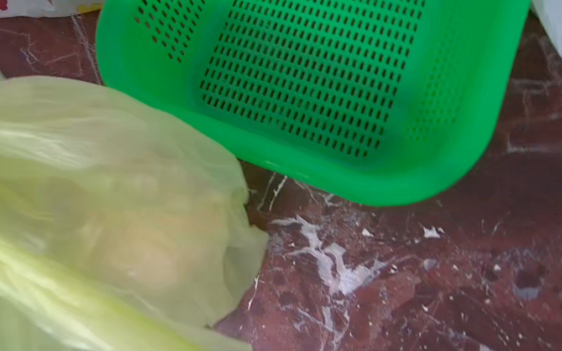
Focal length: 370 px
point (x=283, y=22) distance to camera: 34.9 cm.
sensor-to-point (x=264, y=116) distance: 33.6 cm.
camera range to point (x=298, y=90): 34.1 cm.
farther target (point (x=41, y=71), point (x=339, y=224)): Point (x=41, y=71).
